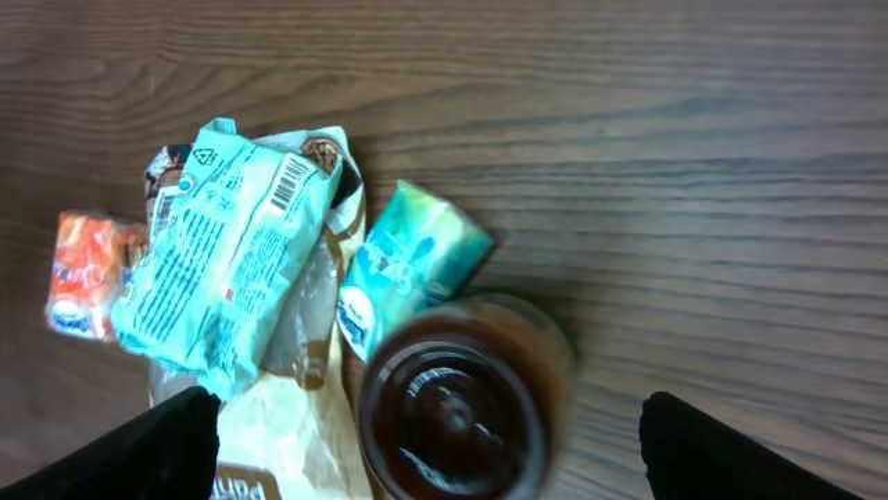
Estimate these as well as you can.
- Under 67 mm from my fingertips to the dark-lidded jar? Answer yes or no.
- yes
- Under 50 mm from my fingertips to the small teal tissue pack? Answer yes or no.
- no
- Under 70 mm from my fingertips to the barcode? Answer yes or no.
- no
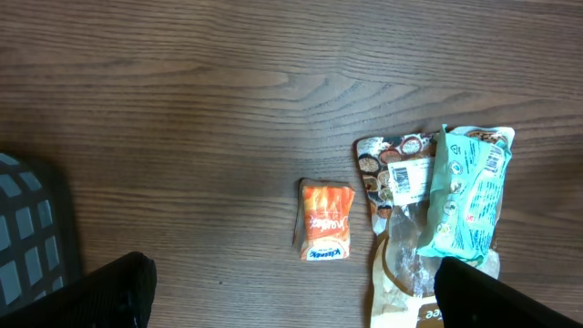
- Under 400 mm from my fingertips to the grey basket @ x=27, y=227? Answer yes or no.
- yes
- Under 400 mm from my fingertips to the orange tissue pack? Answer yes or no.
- yes
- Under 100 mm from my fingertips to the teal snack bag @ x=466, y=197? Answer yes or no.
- no
